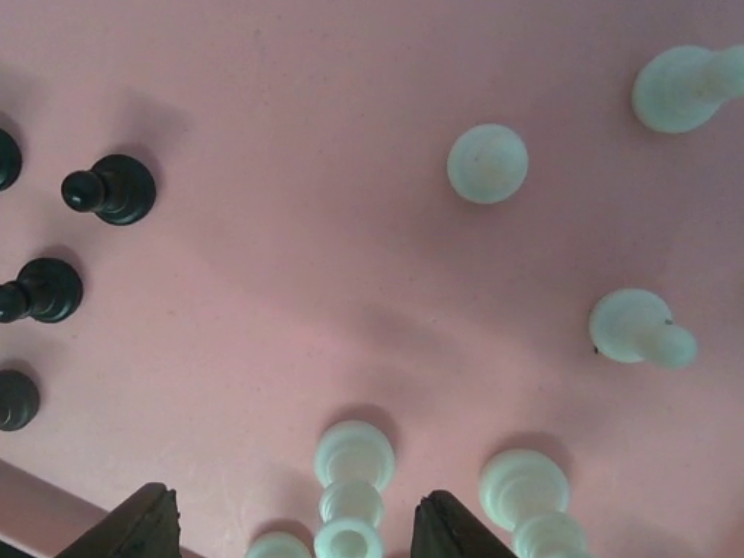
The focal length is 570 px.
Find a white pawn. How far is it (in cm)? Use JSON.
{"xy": [683, 85], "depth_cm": 10.5}
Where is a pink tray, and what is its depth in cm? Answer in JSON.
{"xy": [309, 280], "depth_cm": 13.0}
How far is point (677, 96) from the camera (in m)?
0.11
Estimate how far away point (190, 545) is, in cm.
14.9
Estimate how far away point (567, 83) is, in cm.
11.4
